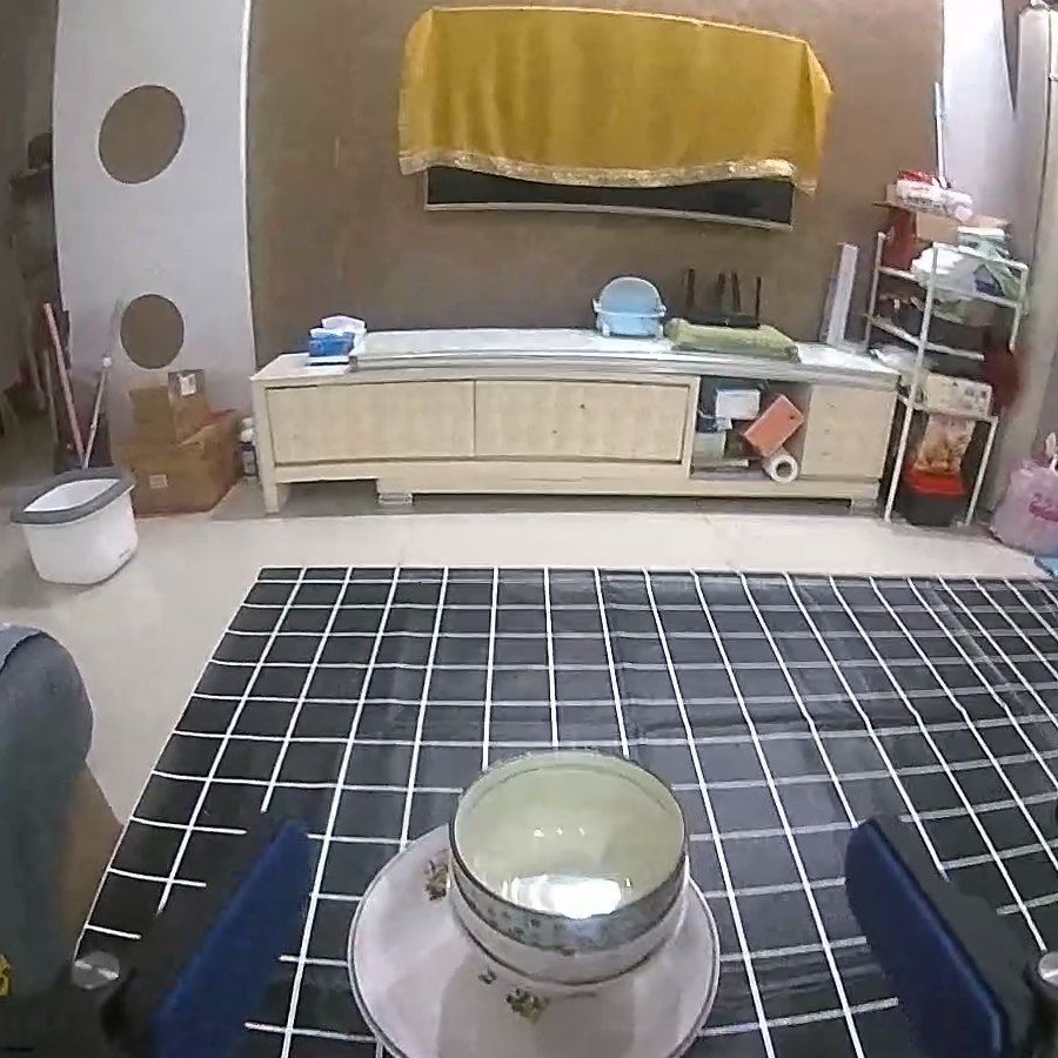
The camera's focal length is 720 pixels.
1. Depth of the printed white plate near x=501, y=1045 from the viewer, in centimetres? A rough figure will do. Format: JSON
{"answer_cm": 29}
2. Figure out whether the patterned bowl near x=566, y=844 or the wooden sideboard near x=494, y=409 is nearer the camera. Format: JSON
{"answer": "patterned bowl"}
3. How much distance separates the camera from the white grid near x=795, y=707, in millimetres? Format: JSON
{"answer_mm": 545}
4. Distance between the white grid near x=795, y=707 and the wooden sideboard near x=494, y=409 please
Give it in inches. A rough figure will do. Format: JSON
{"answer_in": 54}
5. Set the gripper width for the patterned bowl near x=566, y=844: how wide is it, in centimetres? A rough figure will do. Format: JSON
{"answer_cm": 9}
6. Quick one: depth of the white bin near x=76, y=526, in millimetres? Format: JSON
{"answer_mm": 1375}
